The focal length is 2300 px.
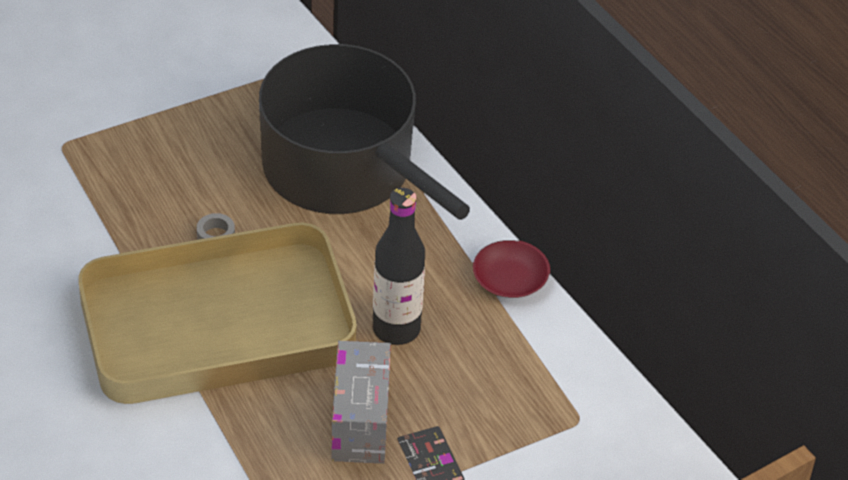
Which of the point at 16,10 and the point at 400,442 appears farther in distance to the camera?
the point at 16,10

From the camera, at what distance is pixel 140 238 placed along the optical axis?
290.9 centimetres

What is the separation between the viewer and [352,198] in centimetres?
293.2

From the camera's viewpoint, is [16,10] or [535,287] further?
[16,10]

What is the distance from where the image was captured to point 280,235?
113.73 inches

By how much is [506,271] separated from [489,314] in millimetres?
72

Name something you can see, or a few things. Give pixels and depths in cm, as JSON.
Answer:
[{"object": "box", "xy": [360, 402], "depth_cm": 264.7}, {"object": "bottle", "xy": [399, 274], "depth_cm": 271.2}]

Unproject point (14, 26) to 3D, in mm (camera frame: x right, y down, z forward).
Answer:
(-564, -294, 3168)

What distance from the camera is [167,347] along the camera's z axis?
2.79 meters

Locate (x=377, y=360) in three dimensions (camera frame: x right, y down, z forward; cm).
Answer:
(-5.4, 14.1, 269.0)

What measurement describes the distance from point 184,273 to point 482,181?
2.424 feet

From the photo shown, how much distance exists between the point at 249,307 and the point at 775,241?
25.80 inches

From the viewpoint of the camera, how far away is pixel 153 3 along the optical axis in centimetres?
321.1

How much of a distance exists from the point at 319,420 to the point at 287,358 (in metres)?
0.09

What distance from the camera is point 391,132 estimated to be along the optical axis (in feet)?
10.01

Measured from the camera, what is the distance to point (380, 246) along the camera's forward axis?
2.71 m

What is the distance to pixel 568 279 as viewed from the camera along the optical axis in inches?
132.64

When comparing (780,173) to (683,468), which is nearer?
(683,468)
